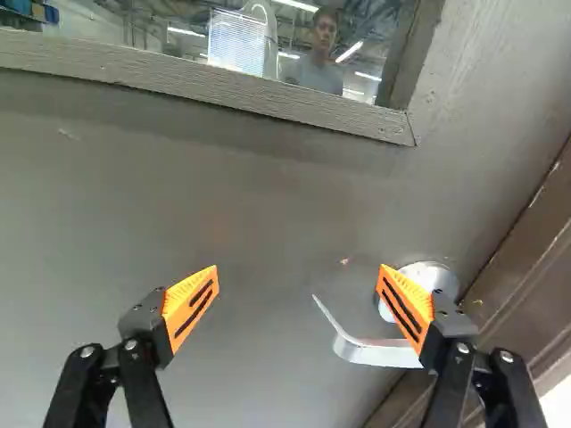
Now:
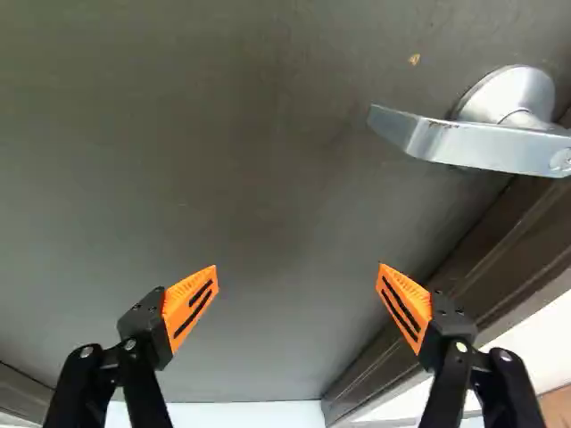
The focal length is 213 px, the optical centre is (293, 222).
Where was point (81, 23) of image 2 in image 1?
[87, 236]
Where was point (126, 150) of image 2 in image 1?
[110, 309]
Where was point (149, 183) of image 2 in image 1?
hidden
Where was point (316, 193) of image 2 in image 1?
[275, 337]
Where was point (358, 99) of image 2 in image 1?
[304, 282]
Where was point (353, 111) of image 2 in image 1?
[302, 288]
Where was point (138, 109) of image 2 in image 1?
[126, 285]
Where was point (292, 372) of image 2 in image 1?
out of view
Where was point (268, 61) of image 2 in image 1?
[234, 262]
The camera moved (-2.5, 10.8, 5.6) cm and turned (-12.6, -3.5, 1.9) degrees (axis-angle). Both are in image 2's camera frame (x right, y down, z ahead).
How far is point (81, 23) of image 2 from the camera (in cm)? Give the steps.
In image 1: (87, 236)
Lens distortion: too large to triangulate
Depth ~ 13.2 cm
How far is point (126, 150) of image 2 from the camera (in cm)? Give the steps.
In image 1: (110, 309)
Lens distortion: small
With the camera's turn undone = (110, 309) rotated by (12.6, 3.5, -1.9) degrees = (144, 260)
Disparity in y = 260 - 150 = 110 px
Pixels from centre = 260 - 222 = 38 px
Depth = (focal length * move down - pixels from centre * move ahead) / disparity = (213 * 10.8 - 38 * 5.6) / 110 = (2300.4 - 212.8) / 110 = 2087.6 / 110 = 19.0 cm
